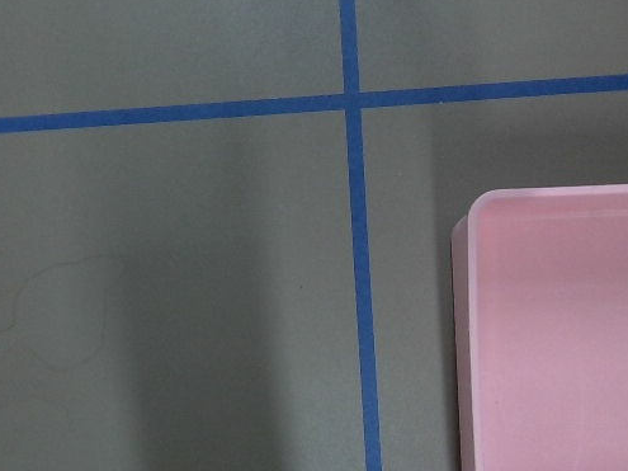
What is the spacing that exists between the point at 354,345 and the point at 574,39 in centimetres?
23.9

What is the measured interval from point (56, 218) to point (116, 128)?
70mm

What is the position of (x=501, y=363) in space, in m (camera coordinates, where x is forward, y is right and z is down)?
(0.365, 0.118, 0.081)

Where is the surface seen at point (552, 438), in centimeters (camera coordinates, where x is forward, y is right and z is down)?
(36.2, 15.0, 12.8)

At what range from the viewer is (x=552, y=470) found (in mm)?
362

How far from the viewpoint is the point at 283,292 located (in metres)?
0.378

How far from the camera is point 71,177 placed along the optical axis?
0.387m

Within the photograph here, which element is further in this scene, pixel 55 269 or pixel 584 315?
pixel 55 269

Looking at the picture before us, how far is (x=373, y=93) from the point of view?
1.231 feet

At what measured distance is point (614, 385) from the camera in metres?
0.359

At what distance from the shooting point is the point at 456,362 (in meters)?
0.369

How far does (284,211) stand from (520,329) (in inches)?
6.57

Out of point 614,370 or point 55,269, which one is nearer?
point 614,370

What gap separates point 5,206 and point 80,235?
5.3 cm

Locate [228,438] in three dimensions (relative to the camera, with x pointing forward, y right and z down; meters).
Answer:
(0.379, -0.055, 0.131)

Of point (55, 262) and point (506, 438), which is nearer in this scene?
point (506, 438)

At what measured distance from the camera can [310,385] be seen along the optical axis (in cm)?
37.6

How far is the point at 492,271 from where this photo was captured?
365 mm

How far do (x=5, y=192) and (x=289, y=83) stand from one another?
0.199 meters

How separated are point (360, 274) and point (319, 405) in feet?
0.290

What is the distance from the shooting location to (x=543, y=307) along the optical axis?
363mm
